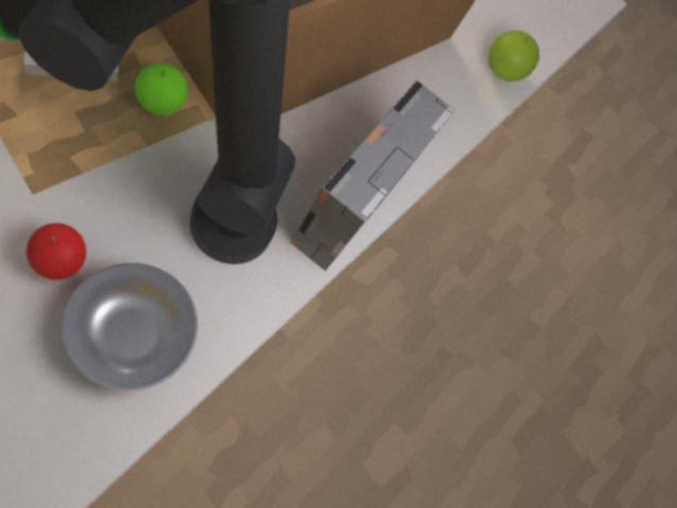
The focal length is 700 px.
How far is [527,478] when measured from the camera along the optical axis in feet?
5.523

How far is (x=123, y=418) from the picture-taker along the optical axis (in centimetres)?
76.5

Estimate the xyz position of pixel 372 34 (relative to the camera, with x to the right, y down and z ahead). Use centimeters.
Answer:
(4.4, -28.2, 90.8)

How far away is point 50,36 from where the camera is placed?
1.843ft

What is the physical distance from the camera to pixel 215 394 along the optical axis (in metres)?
1.549

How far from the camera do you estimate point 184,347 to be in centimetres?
78.6

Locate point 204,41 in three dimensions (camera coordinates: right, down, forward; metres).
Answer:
(-0.163, -0.259, 0.852)

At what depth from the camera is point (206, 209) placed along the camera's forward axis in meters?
0.762

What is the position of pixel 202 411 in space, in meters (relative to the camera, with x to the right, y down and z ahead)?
(-0.298, 0.344, 1.528)

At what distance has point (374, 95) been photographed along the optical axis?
1.016m

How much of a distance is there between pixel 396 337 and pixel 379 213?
81.7cm

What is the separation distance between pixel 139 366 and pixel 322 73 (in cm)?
43.8

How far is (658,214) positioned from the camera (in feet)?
6.848

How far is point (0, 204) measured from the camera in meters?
0.810
